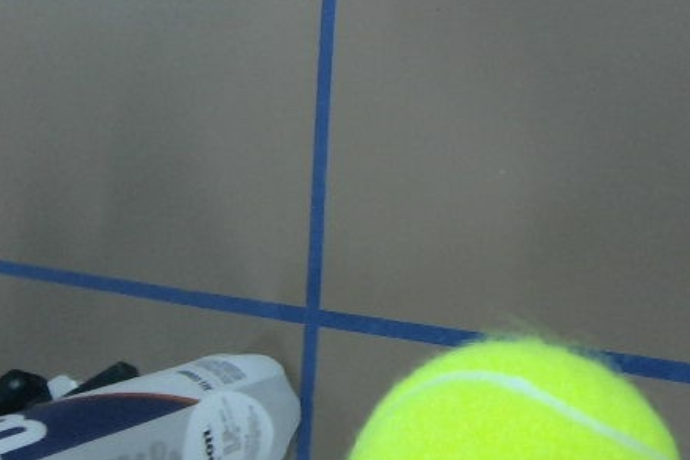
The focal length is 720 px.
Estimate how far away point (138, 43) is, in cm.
50.8
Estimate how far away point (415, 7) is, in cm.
42.9
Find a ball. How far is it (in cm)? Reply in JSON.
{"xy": [523, 421], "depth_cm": 12.1}
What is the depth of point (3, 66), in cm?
55.8
